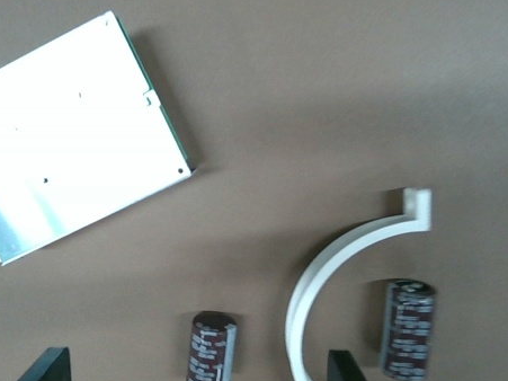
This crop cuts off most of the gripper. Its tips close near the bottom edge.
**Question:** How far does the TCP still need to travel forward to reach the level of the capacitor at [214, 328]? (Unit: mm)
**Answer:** 115 millimeters

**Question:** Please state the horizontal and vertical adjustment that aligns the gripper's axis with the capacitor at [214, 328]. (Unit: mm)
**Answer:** Right 2 millimeters; down 25 millimeters

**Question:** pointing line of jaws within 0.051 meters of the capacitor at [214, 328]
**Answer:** Yes

